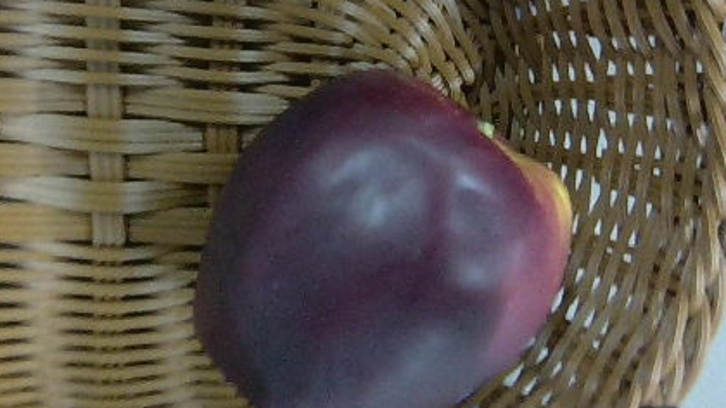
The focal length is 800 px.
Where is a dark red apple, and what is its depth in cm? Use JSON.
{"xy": [386, 248], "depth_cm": 18.0}
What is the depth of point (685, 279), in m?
0.20
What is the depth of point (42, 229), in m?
0.21
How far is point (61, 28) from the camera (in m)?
0.20
